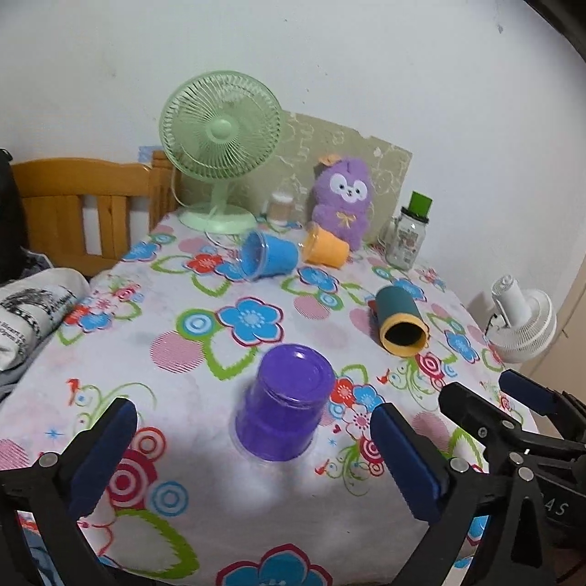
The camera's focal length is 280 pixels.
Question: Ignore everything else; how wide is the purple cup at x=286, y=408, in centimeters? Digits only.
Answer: 5.4

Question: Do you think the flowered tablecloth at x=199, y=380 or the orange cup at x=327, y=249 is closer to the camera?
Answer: flowered tablecloth

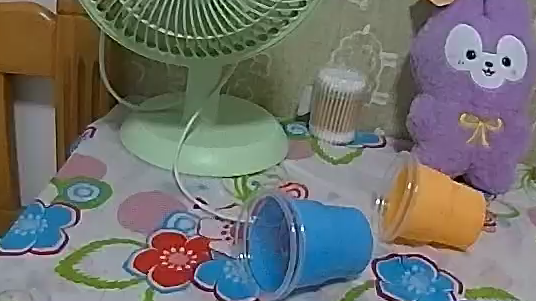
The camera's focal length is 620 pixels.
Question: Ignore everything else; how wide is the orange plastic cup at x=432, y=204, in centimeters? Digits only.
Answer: 6.2

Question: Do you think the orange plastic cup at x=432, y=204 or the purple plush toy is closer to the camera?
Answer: orange plastic cup

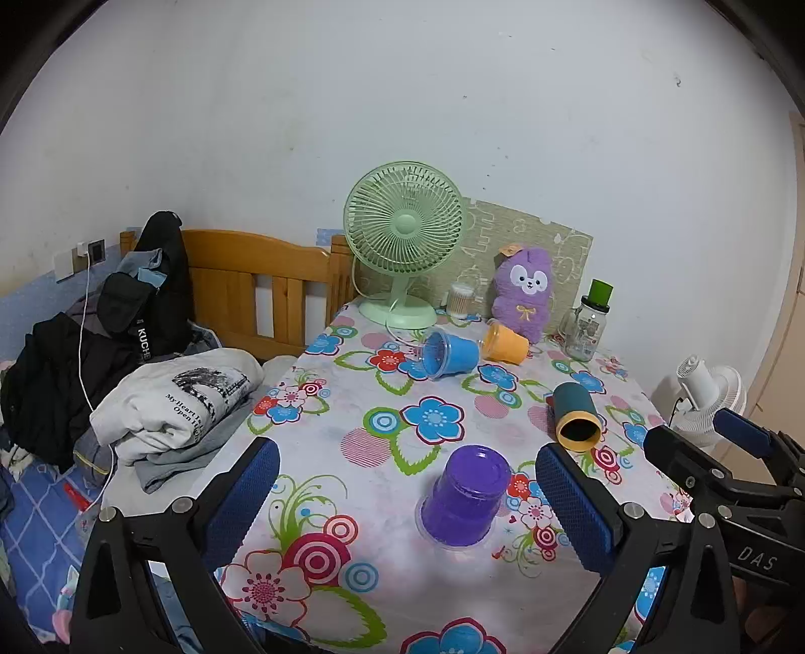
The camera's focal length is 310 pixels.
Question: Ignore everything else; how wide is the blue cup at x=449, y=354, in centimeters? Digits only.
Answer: 6.6

